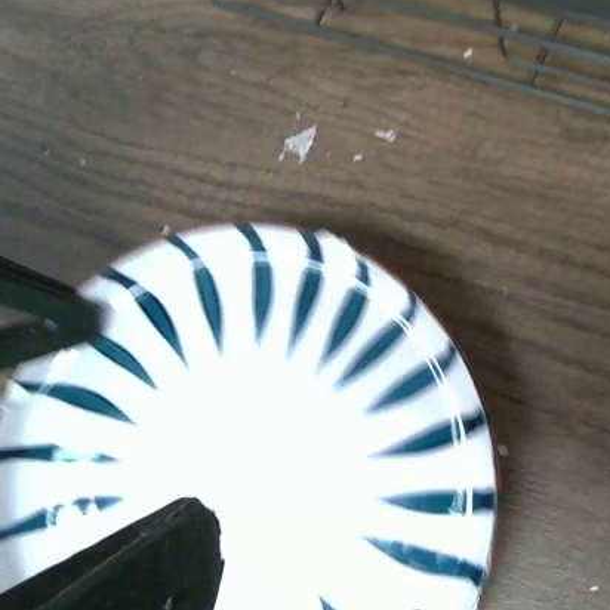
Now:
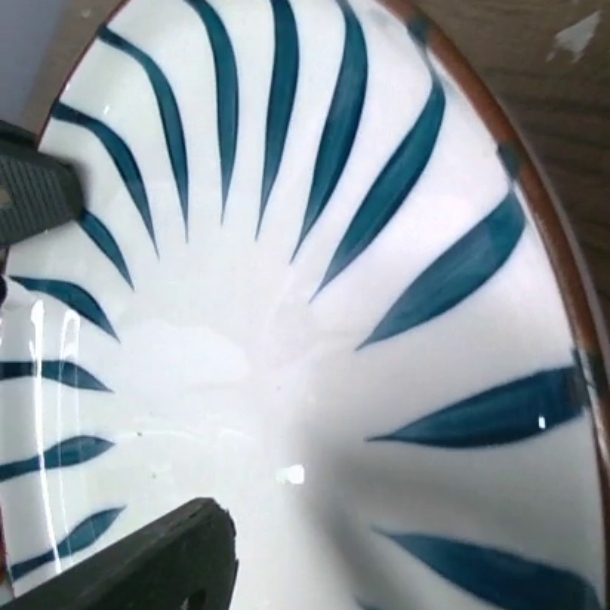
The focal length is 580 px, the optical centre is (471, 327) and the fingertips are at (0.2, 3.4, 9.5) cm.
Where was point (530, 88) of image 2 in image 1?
[267, 180]
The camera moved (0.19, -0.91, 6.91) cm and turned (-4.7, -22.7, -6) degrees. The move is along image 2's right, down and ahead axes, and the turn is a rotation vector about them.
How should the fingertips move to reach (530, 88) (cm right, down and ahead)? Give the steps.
Same point in image 1: (267, 180)
Lens distortion: small
With the camera's turn undone = (267, 180) rotated by (4.7, 22.7, 6) degrees = (521, 128)
Parallax in y = 128 - 88 = 40 px
Pixels from centre = 128 - 327 = -199 px
Depth = (focal length * move down - pixels from centre * move ahead) / parallax = (580 * (-0.91) - (-199) * 6.91) / 40 = (-527.8 - (-1375.09)) / 40 = 847.29 / 40 = 21.2 cm
Right of the camera = (x - centre x) * depth / focal length = (530 - 471) * 21.2 / 580 = 2.2 cm
Down from the camera = (y - centre y) * depth / focal length = (88 - 327) * 21.2 / 580 = -8.7 cm
Offset = (right, down, depth) - fingertips = (2.2, -8.7, 21.2) - (0.2, 3.4, 9.5) = (2.0, -12.1, 11.7) cm
Is that point where the fingertips would close? no
